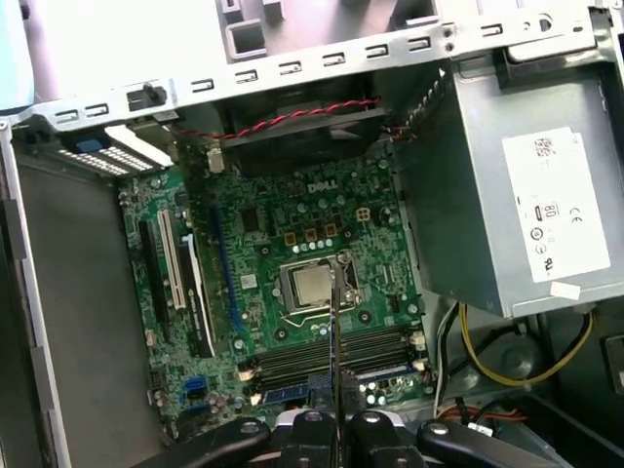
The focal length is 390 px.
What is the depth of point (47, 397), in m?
0.190
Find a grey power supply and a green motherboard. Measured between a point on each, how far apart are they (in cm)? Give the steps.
Grey power supply: pixel (546, 195), depth ≈ 20.4 cm
Green motherboard: pixel (292, 225), depth ≈ 34.4 cm
Offset in the image plane ≈ 14.1 cm
Depth offset = 34.4 − 20.4 = 14.0 cm
Total distance = √(offset in the image plane² + depth offset²) = √(14.1² + 14.0²) = 19.9 cm
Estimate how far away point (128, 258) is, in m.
0.342
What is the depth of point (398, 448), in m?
0.094
